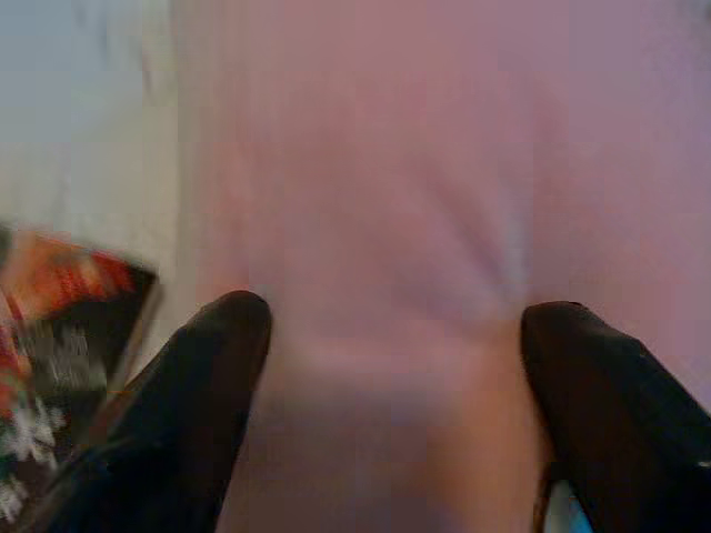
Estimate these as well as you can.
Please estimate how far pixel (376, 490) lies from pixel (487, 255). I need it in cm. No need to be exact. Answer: 5 cm
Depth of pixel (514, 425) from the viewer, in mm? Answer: 91 mm
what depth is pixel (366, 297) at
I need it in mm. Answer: 99 mm
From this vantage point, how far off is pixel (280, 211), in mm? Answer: 102 mm
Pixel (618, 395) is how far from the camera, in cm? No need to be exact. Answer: 7 cm
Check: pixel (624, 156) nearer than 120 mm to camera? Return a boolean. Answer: true
